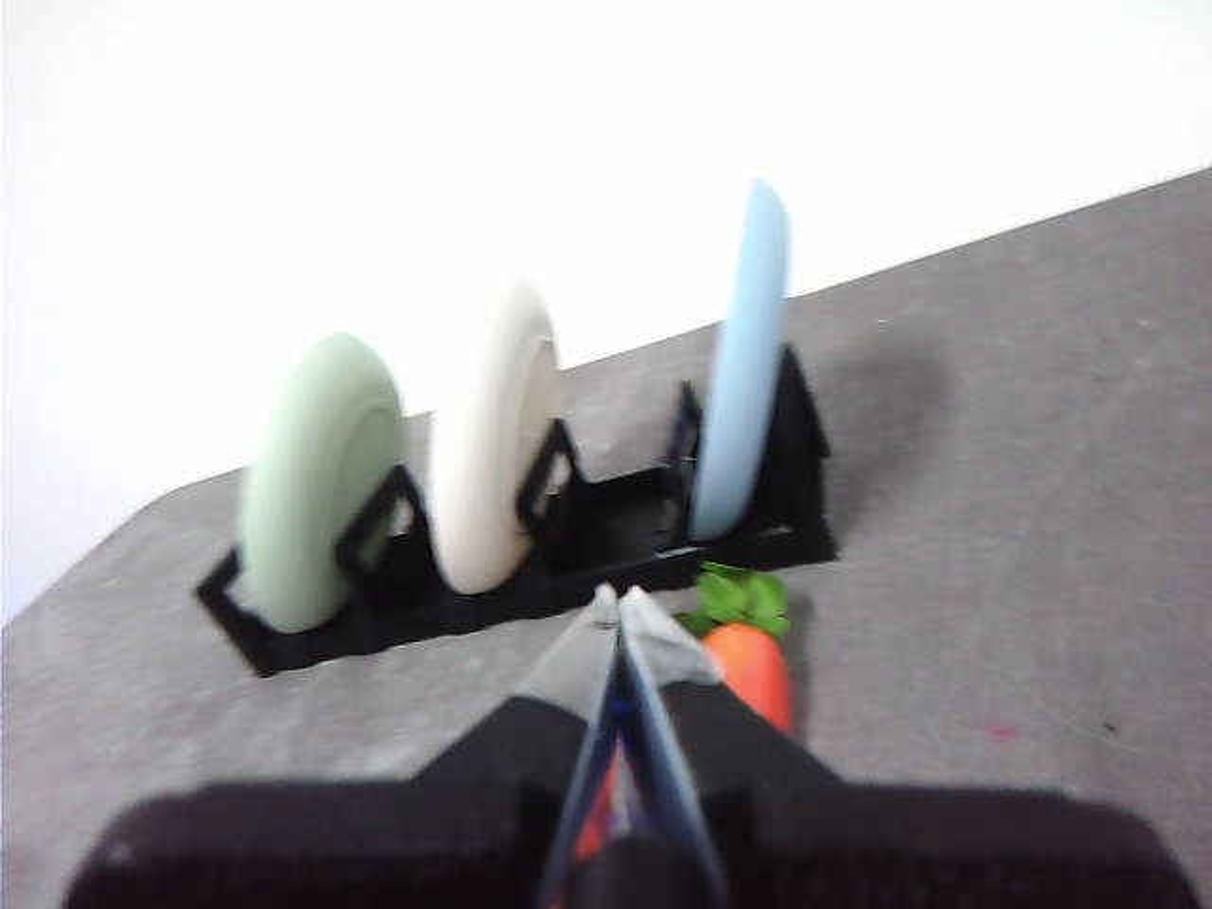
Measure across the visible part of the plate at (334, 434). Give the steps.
Physical size ≈ 17.6 cm
Edge pixels: (263, 621), (370, 349)
Size in the image = sqrt((370 - 263)^2 + (621 - 349)^2) = 292 px
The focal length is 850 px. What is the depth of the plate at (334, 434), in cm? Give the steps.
Distance from the camera = focal length * physical size / size in the image = 850 * 17.6 / 292 = 51.2 cm
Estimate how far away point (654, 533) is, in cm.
52.7
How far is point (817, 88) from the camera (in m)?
0.70
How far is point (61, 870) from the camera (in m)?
0.48
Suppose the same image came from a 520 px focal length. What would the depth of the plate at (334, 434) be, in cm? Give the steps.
Distance from the camera = focal length * physical size / size in the image = 520 * 17.6 / 292 = 31.3 cm
